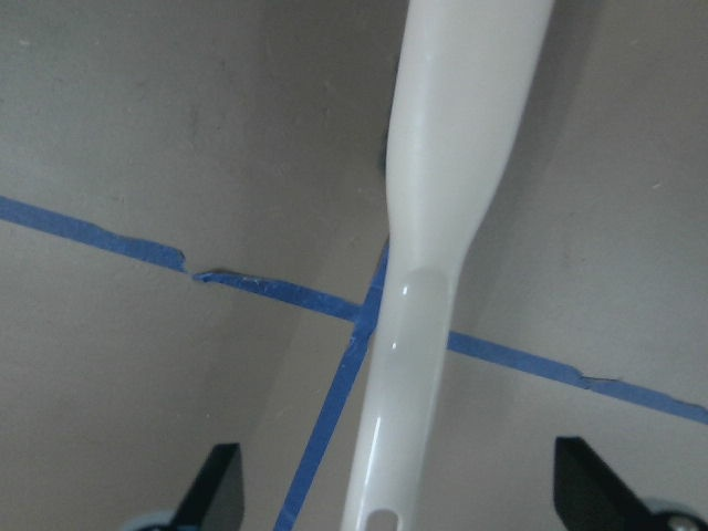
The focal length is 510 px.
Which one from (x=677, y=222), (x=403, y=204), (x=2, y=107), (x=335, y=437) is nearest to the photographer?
(x=403, y=204)

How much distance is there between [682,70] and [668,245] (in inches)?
2.79

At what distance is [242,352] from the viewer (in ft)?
0.770

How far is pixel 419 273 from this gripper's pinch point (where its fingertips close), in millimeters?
61

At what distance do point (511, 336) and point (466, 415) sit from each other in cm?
4.7

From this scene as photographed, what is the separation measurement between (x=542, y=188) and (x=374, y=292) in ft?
0.268

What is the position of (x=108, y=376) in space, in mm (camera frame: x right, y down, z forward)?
(-115, 51, 239)

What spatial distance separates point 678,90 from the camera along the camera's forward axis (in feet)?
0.635

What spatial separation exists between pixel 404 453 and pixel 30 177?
0.190 meters

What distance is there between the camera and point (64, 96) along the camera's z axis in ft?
0.624

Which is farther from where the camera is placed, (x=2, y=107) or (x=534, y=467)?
(x=534, y=467)

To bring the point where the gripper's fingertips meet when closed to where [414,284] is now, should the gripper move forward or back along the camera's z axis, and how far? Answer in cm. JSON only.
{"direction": "forward", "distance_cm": 2.6}

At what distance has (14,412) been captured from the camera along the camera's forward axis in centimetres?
24.5

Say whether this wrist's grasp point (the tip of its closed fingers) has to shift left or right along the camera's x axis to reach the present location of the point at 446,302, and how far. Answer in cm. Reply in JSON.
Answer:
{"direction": "right", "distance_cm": 2.3}

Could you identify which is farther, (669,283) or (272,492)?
(272,492)

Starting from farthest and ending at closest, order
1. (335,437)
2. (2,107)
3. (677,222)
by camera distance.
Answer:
(335,437) → (677,222) → (2,107)

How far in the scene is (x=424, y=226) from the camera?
0.555ft

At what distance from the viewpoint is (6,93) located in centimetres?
18.9

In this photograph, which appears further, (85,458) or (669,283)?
(85,458)

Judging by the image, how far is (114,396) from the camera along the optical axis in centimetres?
24.3

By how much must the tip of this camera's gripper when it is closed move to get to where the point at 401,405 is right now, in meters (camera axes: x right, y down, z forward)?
(0.007, -0.001, 0.051)

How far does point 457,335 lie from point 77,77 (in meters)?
0.185

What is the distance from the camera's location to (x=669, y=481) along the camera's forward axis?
27.1 cm

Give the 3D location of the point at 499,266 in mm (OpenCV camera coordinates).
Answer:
(62, -1, 220)

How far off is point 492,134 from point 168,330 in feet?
0.525

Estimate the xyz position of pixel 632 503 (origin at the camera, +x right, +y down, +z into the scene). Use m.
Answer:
(0.060, 0.051, 0.111)

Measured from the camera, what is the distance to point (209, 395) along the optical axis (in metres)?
0.244
